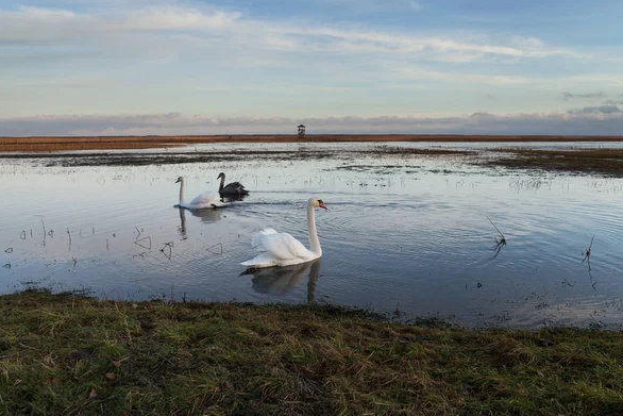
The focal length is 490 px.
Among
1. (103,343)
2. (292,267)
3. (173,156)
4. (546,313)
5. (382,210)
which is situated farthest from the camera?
(173,156)

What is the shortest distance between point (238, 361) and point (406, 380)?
5.06 ft

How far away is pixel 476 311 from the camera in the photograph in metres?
7.47

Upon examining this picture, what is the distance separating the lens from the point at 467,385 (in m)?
4.32

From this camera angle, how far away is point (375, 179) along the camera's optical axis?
24619 mm

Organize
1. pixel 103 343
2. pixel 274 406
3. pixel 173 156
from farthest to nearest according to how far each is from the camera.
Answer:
1. pixel 173 156
2. pixel 103 343
3. pixel 274 406

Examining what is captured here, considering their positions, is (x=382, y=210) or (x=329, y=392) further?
(x=382, y=210)

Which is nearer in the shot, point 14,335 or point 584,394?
point 584,394

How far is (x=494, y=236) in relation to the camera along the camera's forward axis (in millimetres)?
12120

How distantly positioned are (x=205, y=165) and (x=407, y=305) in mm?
29411

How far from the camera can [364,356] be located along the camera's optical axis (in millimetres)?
4787

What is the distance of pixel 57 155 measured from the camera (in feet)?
150

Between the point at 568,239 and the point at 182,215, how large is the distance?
11.3 m

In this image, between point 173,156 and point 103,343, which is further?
point 173,156

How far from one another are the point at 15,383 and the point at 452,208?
14.2m

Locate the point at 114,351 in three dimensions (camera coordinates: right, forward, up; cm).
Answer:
(-188, 467, -137)

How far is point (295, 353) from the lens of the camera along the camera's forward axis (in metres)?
4.67

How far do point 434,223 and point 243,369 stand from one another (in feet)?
33.6

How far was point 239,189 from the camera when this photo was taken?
19909 mm

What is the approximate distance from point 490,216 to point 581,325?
8274 millimetres

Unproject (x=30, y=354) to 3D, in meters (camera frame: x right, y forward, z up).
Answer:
(-2.72, 4.76, -1.42)

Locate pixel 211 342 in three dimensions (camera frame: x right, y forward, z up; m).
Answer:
(-1.06, 5.15, -1.41)

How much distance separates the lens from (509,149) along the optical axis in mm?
60770
